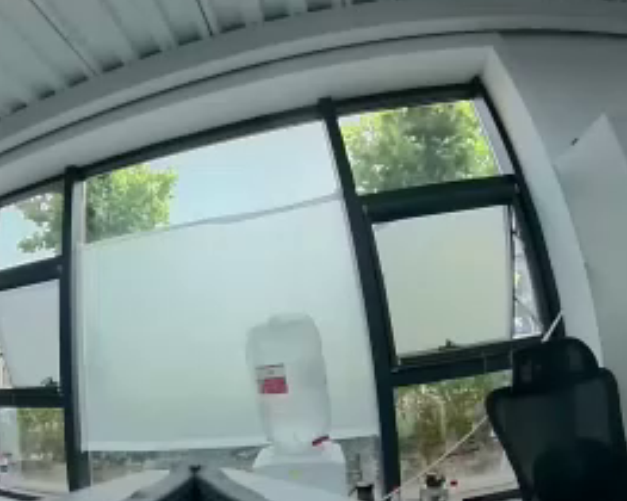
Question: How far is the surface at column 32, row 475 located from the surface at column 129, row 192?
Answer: About 200 centimetres apart.

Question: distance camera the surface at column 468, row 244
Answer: Looks like 199 centimetres.

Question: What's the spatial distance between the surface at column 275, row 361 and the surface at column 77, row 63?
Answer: Somewhere around 197 centimetres.

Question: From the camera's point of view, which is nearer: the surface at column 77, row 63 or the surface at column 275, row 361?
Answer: The surface at column 275, row 361 is the nearer one.

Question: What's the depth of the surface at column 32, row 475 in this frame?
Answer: Depth: 152 centimetres.

